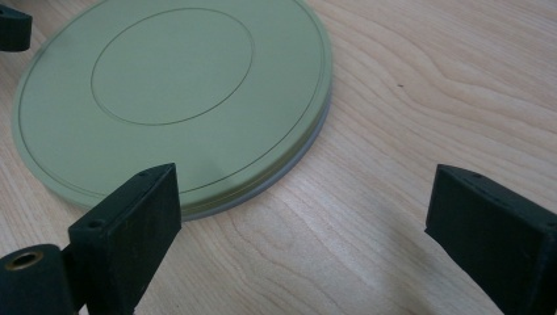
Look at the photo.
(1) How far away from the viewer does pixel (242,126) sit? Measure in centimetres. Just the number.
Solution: 12.8
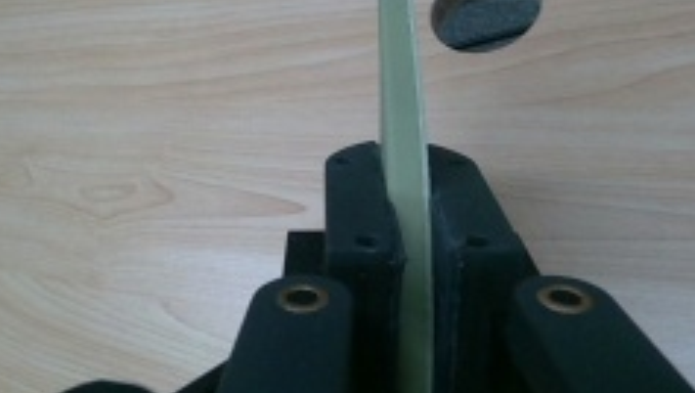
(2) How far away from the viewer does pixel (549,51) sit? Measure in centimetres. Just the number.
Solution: 26.1
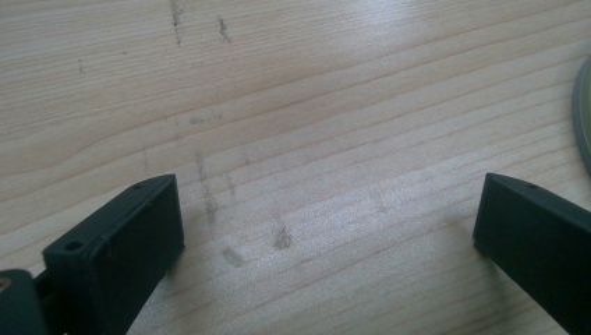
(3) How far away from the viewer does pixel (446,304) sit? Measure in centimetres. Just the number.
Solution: 9.0
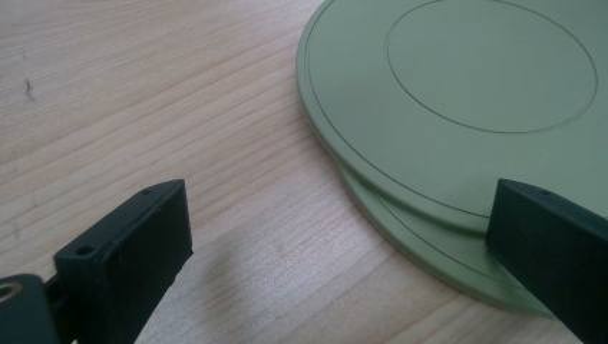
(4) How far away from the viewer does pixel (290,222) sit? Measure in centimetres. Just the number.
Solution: 11.9
